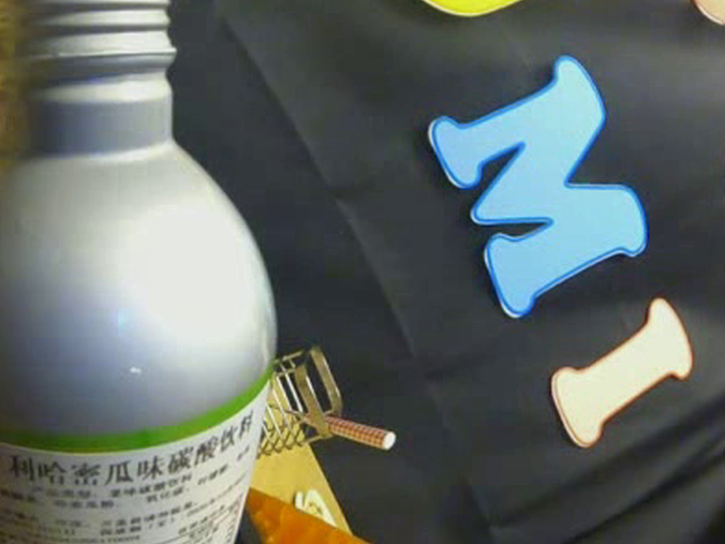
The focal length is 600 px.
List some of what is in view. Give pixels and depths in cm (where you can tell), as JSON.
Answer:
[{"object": "label", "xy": [98, 520], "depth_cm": 8.3}, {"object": "small wire clip", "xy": [314, 401]}, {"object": "bottle", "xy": [89, 308], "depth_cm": 7.2}]

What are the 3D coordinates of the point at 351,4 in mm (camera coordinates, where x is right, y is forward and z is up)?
(16, 779, 419)

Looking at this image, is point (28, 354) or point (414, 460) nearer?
point (28, 354)

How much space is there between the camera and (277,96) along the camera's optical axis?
0.796 meters

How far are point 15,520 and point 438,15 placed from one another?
864mm

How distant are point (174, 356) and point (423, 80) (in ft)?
2.637

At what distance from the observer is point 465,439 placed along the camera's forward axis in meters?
0.912

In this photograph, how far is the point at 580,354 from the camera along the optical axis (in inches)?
35.59

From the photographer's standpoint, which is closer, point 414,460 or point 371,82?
point 371,82

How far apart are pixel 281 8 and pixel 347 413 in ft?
2.204

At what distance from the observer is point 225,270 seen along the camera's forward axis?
89mm

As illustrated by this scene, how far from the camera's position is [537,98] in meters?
0.829

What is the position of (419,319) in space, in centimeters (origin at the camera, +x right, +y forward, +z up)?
(8.5, 87.5, -7.7)

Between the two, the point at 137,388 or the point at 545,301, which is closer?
the point at 137,388

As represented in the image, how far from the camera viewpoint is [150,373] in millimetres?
77

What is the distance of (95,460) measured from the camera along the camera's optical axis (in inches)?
3.04

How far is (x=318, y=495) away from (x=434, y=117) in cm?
57.5

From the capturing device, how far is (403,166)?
0.832 m
